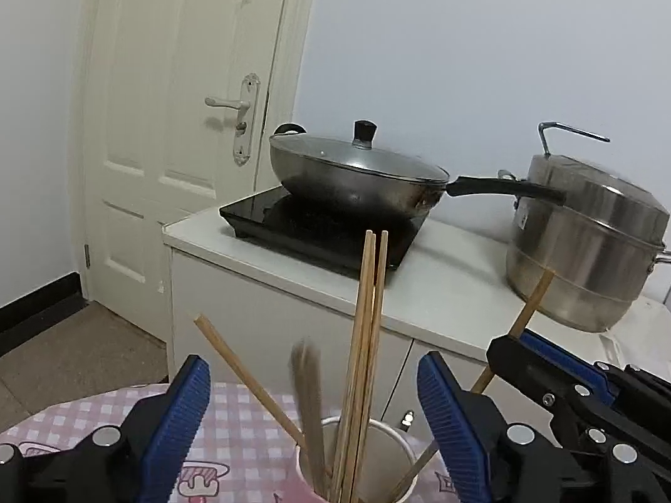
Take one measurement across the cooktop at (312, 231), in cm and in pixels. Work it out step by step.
Physical span ~ 28.4 cm
Edge pixels: (222, 207), (404, 256)
Span in the image = sqrt((404 - 222)**2 + (256 - 207)**2) = 188 px
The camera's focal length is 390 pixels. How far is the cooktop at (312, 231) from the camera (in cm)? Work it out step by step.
Distance = focal length * physical span / span in the image = 390 * 28.4 / 188 = 58.9 cm
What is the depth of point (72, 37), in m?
1.114
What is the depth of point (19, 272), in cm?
127.0
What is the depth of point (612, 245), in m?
0.434
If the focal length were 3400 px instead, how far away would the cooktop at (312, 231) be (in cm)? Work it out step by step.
Distance = focal length * physical span / span in the image = 3400 * 28.4 / 188 = 513.6 cm
